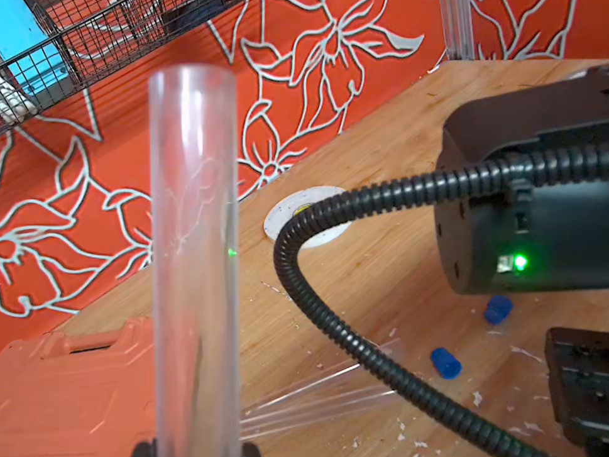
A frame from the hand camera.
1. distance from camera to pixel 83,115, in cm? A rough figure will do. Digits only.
54
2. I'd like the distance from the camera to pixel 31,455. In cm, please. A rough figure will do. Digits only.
32
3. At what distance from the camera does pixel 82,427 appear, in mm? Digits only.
331
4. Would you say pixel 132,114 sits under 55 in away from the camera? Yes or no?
Yes.
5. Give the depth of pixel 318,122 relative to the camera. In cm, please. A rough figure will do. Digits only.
79
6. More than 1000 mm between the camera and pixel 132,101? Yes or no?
No.
